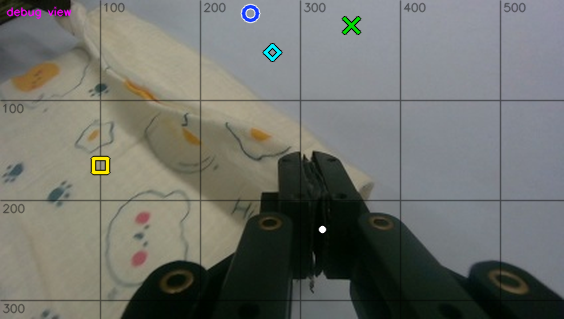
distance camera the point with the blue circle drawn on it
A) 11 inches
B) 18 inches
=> A
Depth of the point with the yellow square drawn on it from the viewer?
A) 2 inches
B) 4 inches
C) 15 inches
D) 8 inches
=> D
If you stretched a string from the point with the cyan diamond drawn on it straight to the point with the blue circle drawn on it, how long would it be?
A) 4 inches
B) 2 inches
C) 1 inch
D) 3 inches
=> D
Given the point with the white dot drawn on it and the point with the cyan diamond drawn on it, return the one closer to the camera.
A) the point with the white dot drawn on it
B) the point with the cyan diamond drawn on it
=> A
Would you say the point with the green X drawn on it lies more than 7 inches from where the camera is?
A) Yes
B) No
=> A
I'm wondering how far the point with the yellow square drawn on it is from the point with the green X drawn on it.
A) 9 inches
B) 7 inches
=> A
